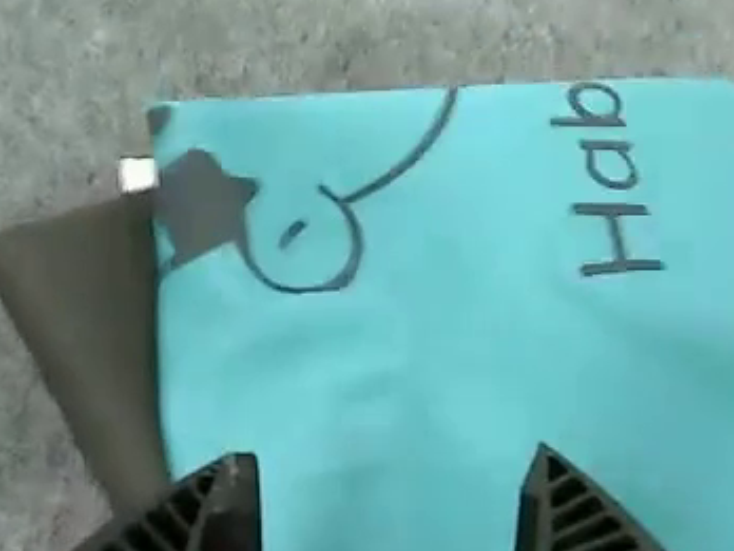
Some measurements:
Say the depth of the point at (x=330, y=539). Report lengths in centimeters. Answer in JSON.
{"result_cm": 19}

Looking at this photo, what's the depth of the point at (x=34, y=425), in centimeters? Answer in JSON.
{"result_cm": 25}

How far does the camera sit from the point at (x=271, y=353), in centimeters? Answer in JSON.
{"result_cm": 21}

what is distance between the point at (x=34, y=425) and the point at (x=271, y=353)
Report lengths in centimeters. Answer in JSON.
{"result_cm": 8}

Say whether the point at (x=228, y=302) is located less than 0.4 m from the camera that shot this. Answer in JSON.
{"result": true}

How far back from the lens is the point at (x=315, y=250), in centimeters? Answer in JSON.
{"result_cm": 23}

